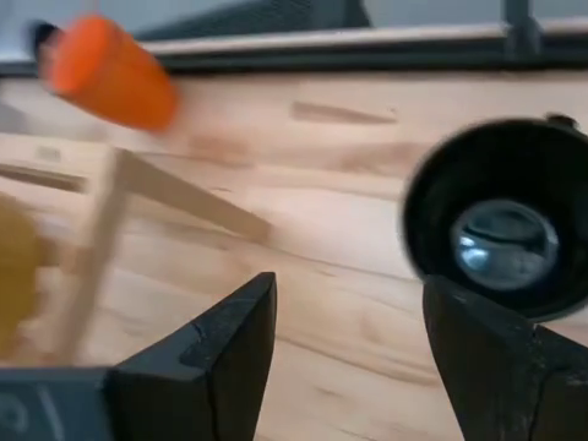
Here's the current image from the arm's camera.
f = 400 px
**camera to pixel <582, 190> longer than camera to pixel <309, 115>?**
No.

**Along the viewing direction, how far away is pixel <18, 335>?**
Looks like 8.3 in.

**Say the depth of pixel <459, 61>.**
Looks like 12.8 in.

